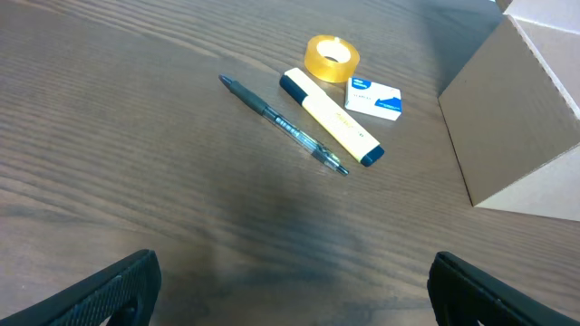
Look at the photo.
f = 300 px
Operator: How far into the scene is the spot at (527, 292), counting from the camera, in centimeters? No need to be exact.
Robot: Somewhere near 22 centimeters.
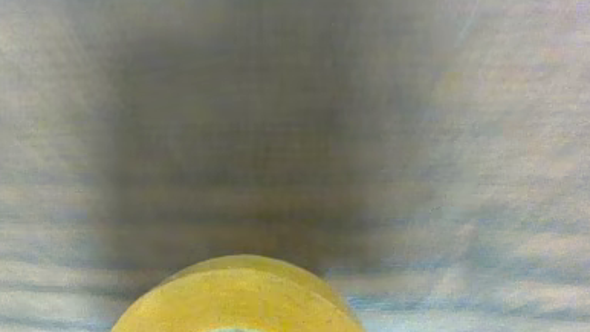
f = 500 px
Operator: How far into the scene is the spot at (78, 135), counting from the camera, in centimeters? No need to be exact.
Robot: Somewhere near 13 centimeters.
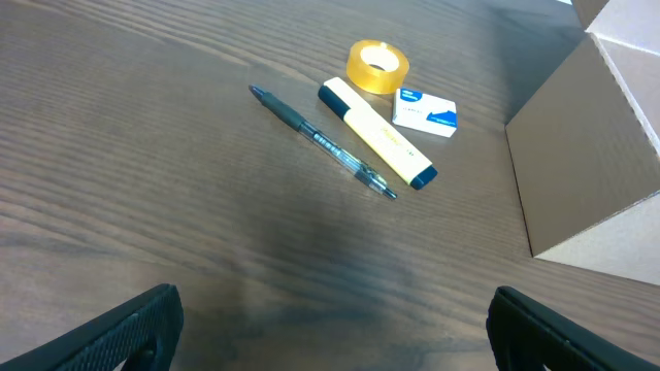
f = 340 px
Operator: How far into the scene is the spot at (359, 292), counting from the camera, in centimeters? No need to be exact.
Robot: Somewhere near 20 centimeters.
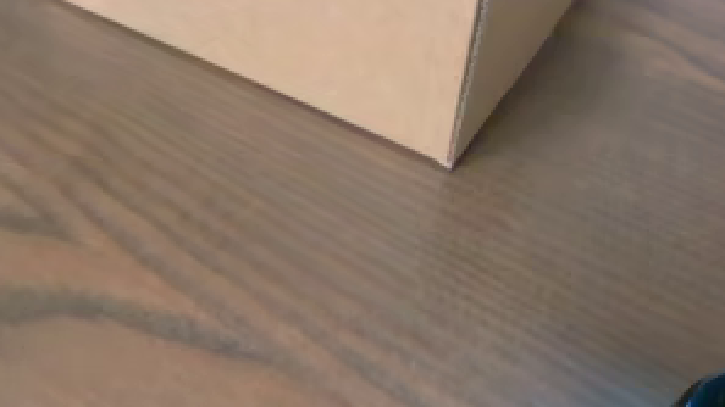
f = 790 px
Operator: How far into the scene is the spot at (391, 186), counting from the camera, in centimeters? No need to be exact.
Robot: Somewhere near 27 centimeters.
